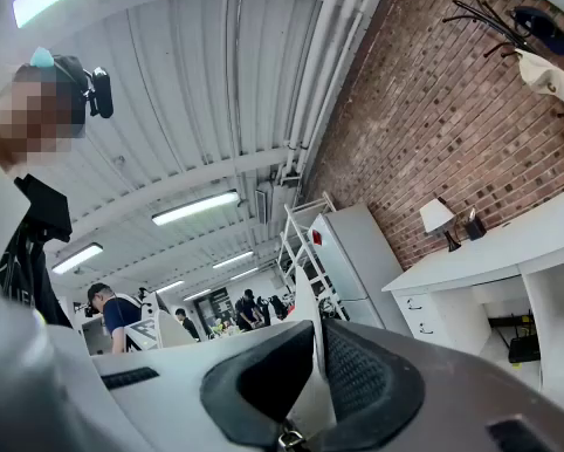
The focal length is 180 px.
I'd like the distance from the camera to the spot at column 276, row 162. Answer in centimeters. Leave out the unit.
254.2
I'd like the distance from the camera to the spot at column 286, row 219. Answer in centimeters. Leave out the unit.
410.2
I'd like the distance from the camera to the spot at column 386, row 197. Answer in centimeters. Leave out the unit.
146.7
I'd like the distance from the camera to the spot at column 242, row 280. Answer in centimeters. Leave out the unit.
521.6
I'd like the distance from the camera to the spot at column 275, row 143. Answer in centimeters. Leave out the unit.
245.3
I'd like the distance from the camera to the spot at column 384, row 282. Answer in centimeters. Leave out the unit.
136.0
